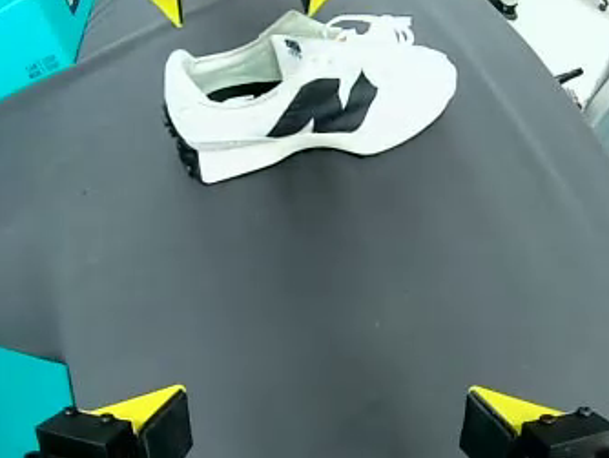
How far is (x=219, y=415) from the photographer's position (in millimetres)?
268

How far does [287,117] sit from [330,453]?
267 mm

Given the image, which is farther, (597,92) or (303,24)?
(597,92)

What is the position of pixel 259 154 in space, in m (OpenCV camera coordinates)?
(-0.040, -0.066, 0.337)

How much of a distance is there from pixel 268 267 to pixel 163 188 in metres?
0.132

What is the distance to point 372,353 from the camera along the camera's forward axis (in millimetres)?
290

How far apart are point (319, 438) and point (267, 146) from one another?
245mm

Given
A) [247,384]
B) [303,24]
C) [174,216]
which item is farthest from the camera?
[174,216]

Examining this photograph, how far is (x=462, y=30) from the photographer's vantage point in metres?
0.471

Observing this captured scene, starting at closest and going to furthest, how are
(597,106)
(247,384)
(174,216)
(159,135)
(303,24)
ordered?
(247,384) < (303,24) < (174,216) < (159,135) < (597,106)

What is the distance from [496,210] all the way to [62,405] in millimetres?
433

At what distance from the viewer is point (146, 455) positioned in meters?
0.069

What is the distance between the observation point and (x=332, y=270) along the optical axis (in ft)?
1.047

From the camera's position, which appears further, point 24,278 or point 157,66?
point 157,66

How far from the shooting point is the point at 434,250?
0.327m

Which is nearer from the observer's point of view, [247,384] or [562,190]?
[247,384]

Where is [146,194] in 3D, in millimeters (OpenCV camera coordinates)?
(-152, -34, 350)

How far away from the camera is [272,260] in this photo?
32.3 cm

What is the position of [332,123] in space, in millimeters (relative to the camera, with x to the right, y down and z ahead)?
(24, -93, 331)

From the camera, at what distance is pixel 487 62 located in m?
0.441

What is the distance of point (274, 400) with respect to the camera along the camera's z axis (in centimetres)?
27.4

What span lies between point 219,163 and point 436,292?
0.219 m

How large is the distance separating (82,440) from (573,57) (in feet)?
8.052
